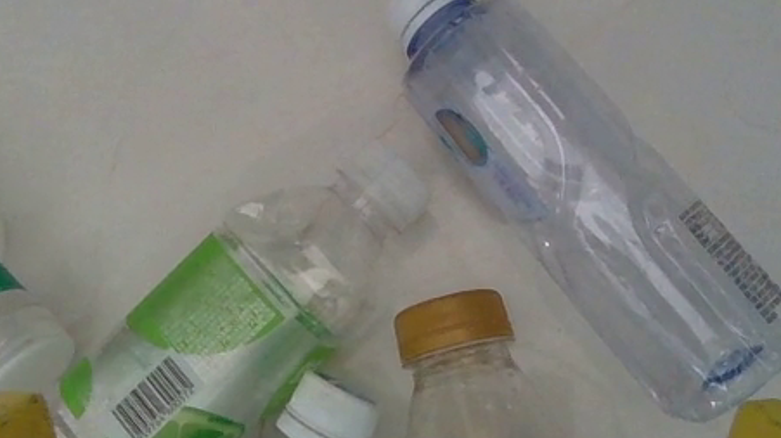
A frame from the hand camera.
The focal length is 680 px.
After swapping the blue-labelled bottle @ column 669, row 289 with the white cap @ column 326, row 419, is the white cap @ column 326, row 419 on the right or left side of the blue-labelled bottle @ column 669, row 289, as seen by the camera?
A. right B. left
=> A
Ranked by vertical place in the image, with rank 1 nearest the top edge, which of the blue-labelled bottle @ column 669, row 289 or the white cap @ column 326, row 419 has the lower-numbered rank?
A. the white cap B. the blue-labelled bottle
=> B
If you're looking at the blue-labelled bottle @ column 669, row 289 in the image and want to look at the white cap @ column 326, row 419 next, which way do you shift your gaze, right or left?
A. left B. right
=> A
